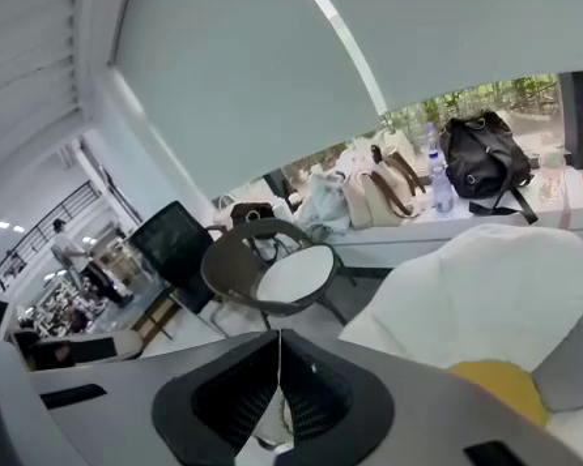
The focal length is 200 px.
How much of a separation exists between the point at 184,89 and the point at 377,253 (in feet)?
5.124

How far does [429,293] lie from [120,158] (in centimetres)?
306.5

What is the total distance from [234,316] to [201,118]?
1493mm

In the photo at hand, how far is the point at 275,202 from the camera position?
1277 millimetres

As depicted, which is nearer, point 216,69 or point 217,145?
point 216,69

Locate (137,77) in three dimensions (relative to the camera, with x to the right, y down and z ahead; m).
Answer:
(-1.273, -1.334, 1.151)

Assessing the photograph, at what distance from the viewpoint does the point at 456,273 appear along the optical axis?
0.450 meters

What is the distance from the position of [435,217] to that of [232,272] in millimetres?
884

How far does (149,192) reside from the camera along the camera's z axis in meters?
2.043

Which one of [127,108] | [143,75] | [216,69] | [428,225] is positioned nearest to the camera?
[428,225]

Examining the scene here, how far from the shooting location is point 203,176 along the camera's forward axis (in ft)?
5.389

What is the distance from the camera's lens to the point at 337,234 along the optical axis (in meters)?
0.984

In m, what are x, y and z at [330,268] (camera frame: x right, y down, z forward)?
(0.149, 0.136, 0.753)

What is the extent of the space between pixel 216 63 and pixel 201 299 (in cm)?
132.6

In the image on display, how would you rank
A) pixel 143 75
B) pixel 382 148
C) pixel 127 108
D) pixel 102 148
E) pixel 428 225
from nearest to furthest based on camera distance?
pixel 428 225 < pixel 382 148 < pixel 143 75 < pixel 127 108 < pixel 102 148

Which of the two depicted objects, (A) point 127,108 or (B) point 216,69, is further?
(A) point 127,108

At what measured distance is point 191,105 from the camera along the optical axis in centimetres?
113.1

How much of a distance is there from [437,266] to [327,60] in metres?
0.838

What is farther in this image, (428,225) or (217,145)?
(217,145)

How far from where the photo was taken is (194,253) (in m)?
1.378

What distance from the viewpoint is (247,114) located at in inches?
39.14

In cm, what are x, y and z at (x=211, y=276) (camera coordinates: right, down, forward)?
(-32.3, 17.4, 75.0)

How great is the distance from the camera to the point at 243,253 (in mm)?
973
